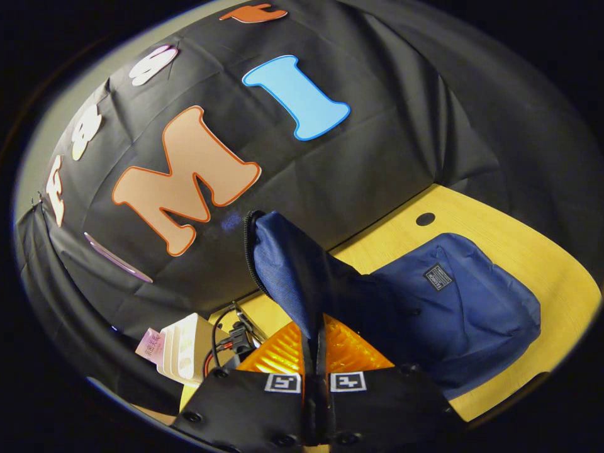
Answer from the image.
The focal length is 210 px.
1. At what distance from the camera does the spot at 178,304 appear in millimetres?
around 478 millimetres
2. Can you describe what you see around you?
I'm looking at a light wooden table through a fisheye view, with a dark blue fabric item in front of me. Behind the table hangs black cloth decorated with large colourful letters, including an M and an I. Near the left side of the table there are some cables and a white plastic item.
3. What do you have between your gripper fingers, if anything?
Part of a dark blue fabric item.
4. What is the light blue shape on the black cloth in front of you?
It is a cut-out of the letter I.
